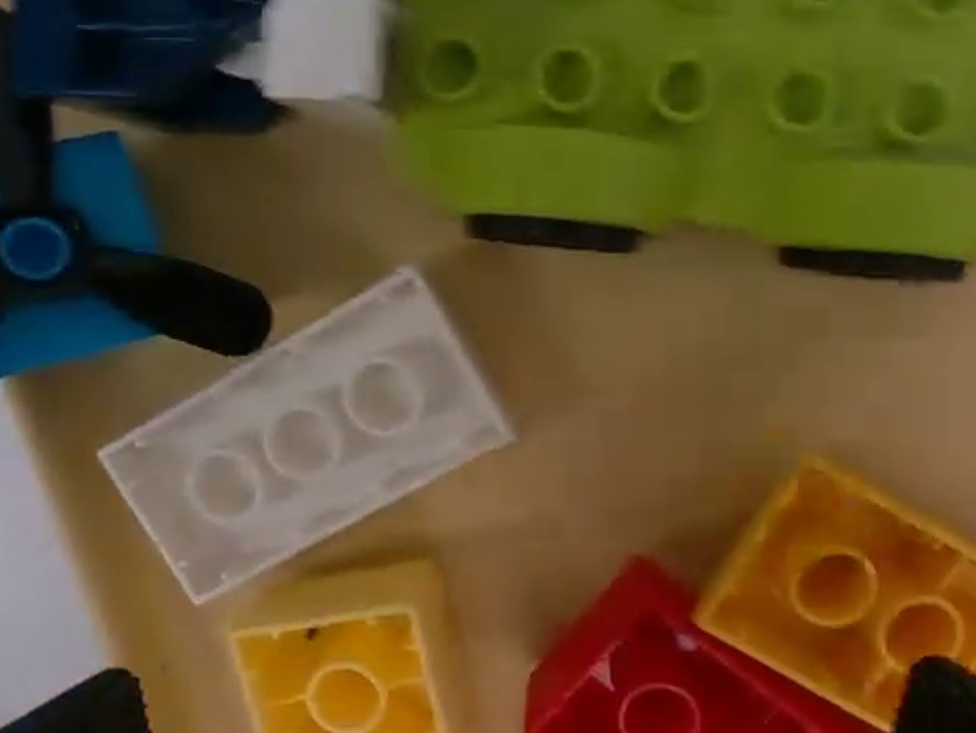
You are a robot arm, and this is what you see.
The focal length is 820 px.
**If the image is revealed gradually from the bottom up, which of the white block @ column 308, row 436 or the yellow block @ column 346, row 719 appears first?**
The yellow block

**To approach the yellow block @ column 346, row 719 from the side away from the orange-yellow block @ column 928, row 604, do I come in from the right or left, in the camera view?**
Left

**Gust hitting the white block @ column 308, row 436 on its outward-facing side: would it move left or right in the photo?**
Right

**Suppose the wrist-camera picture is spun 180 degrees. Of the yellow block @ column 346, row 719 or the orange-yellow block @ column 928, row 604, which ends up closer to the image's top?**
The yellow block

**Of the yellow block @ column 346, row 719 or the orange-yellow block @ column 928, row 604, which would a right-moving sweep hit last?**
The orange-yellow block

